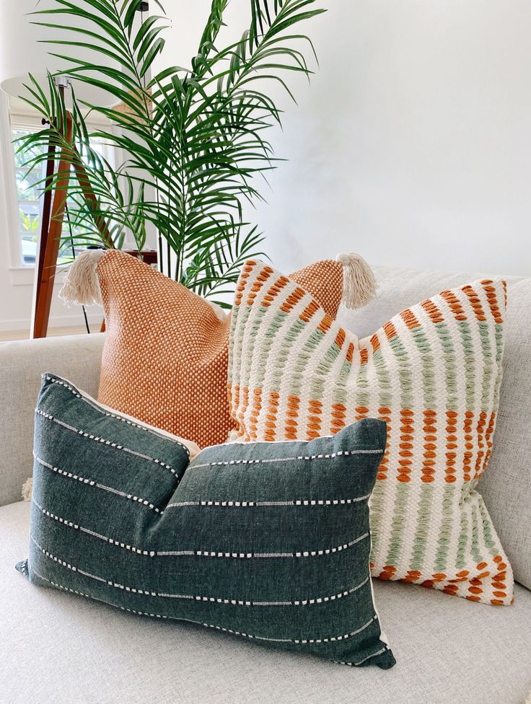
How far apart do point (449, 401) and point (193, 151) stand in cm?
98

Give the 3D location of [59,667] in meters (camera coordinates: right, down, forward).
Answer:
(-0.22, 0.34, 0.61)

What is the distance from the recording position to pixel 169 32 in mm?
2174

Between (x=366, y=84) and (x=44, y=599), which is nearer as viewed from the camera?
(x=44, y=599)

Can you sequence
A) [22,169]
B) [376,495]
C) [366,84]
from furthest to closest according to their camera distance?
1. [22,169]
2. [366,84]
3. [376,495]

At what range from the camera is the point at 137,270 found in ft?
3.18

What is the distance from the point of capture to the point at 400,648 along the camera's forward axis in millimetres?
647

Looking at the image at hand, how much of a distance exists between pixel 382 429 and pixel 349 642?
23cm

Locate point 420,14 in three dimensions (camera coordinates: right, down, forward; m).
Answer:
(0.34, -0.73, 1.23)

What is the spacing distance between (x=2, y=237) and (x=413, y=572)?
415 centimetres

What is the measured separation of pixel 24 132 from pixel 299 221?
3374 millimetres

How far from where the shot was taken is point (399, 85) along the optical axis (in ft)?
4.29

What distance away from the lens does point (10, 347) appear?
1082mm

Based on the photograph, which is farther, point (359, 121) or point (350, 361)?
point (359, 121)

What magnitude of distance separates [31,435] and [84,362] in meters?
0.17

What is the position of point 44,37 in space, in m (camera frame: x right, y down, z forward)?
(-0.63, -0.89, 1.61)

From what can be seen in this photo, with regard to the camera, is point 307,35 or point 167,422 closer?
point 167,422

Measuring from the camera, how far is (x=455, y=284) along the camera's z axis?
930 mm

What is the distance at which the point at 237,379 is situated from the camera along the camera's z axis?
0.81 m

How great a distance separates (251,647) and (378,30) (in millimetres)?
1321

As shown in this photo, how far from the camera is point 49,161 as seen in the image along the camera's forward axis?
1895mm

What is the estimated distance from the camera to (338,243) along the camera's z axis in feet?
5.07

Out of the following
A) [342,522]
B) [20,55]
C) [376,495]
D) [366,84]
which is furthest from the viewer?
[20,55]
